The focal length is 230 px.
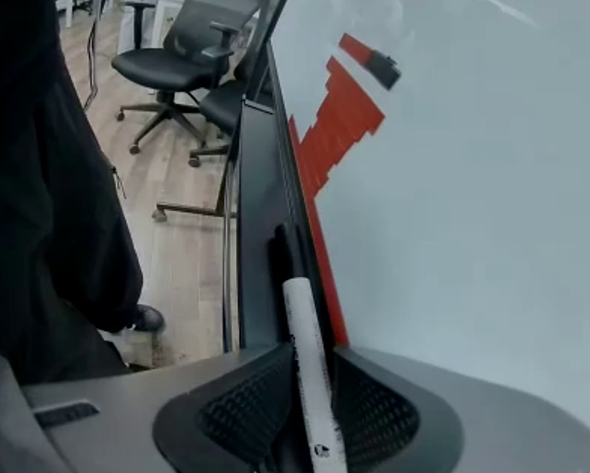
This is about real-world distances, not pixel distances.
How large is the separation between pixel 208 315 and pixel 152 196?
66.0cm

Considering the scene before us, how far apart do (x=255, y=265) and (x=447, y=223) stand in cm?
10.8

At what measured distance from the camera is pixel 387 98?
9.8cm

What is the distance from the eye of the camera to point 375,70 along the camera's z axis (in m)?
0.107

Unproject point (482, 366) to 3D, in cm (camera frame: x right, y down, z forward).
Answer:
(5.5, 3.9, 4.9)

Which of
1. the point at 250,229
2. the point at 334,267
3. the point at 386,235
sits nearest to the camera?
the point at 386,235

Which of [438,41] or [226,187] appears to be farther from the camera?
[226,187]

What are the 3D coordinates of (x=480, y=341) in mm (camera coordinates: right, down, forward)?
(55, 32, 52)

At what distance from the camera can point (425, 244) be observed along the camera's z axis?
75mm

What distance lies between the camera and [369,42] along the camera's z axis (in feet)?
0.373

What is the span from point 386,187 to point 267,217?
8.9 centimetres

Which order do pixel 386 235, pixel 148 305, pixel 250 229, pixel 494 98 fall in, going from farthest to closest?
pixel 148 305 → pixel 250 229 → pixel 386 235 → pixel 494 98

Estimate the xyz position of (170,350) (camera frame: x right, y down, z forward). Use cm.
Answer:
(-47.7, 42.7, 77.2)

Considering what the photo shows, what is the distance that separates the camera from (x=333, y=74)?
151 mm

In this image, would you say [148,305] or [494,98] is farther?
[148,305]

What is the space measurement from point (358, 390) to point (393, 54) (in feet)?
0.527

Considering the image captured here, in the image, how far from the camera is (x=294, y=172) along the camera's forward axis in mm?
190

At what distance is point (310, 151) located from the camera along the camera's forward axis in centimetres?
17.0

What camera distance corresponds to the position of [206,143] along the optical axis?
1.381 m

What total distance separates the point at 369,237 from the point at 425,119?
0.187 ft

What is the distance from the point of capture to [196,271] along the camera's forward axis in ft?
3.152

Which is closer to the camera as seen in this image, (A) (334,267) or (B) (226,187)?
(A) (334,267)
